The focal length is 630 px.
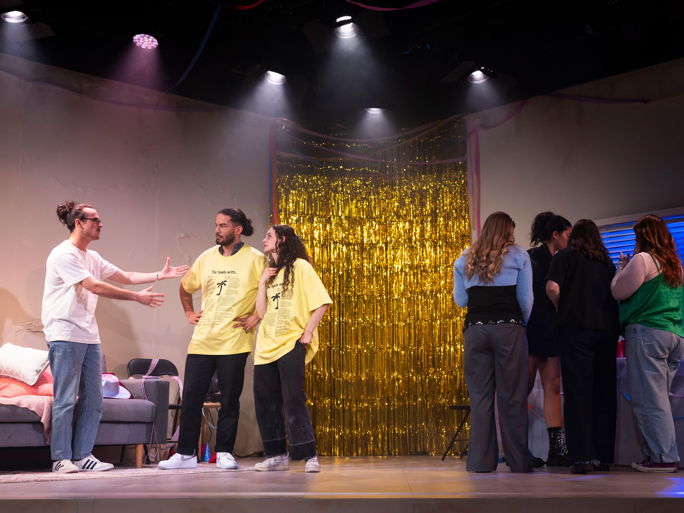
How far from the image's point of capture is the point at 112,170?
17.9ft

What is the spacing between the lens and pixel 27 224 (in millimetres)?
5056

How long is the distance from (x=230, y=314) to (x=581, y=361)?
2.10 meters

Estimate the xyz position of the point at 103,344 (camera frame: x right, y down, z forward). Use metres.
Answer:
(-1.94, 0.72, 5.21)

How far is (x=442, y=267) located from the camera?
18.7ft

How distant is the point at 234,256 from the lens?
13.6ft

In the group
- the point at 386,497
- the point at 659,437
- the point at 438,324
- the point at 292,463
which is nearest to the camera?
the point at 386,497

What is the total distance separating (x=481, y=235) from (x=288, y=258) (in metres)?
1.19

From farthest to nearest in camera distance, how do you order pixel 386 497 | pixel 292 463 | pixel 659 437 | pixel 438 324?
pixel 438 324, pixel 292 463, pixel 659 437, pixel 386 497

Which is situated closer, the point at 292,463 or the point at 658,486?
the point at 658,486

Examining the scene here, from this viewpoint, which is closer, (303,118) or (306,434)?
(306,434)

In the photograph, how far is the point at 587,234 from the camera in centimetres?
371

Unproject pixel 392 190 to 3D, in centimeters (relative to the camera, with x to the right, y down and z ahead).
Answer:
(48, -61, 592)

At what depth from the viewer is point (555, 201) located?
5.48 meters

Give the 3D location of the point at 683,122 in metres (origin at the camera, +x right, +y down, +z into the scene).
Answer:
(2.65, -1.03, 4.84)

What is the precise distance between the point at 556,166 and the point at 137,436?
13.2 feet

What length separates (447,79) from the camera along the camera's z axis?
5.50 metres

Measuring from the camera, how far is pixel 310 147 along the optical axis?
19.9ft

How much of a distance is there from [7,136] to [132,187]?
1.01m

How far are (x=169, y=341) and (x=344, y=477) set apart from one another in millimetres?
2730

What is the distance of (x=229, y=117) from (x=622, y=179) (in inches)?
139

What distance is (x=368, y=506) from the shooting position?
2.24 m

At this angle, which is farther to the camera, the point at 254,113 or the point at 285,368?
the point at 254,113
